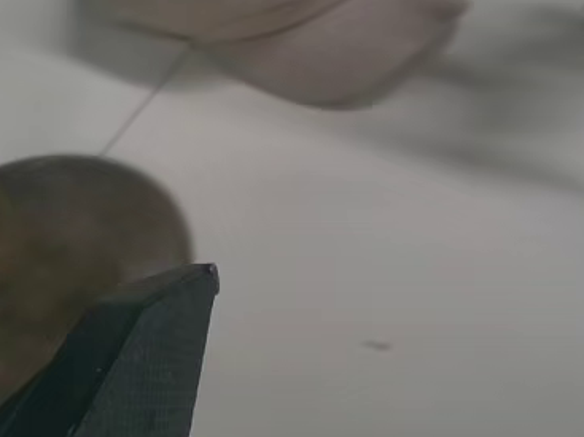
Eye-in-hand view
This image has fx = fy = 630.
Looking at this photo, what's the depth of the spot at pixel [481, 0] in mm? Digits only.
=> 404
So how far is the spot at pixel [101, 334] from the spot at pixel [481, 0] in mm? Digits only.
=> 393
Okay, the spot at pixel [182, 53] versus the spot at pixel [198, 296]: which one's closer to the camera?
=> spot at pixel [198, 296]
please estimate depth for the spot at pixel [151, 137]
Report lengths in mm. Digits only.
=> 377
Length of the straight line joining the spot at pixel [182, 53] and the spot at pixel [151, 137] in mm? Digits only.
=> 72
